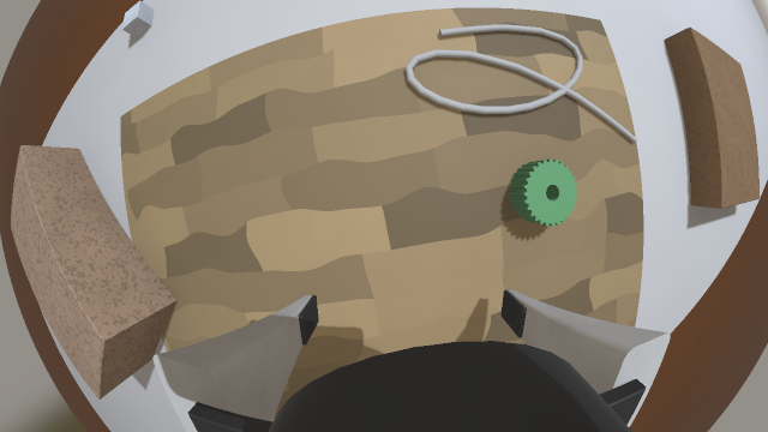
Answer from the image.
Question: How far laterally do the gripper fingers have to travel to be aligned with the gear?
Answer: 66 mm right

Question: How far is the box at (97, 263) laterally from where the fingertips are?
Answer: 218 mm left

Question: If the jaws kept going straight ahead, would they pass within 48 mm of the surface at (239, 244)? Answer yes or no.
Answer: no

